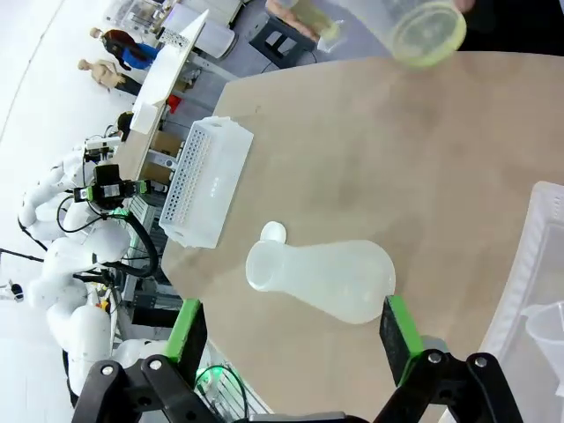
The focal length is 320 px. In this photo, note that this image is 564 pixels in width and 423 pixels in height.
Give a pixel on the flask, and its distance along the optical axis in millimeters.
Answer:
[322,278], 289 millimeters

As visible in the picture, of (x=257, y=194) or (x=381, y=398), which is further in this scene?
(x=257, y=194)

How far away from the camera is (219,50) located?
339.0 centimetres

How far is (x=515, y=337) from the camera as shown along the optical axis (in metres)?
0.236

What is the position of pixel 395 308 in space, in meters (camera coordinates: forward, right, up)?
(0.130, 0.049, -0.040)

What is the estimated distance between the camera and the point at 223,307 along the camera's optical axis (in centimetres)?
61.0

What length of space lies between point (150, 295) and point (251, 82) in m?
1.567

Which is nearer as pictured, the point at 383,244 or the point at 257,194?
the point at 383,244

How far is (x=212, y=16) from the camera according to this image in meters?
3.242

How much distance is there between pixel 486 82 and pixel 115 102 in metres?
4.749

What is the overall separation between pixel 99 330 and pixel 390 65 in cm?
81.9

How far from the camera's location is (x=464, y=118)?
1.098 ft

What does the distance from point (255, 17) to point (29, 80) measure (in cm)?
309.2

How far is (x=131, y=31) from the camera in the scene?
3.585 meters

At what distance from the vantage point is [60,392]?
2235mm

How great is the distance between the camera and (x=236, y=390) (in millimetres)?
722

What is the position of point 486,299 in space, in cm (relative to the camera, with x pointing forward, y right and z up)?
(27.2, 20.7, -8.3)

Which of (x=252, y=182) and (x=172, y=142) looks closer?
(x=252, y=182)
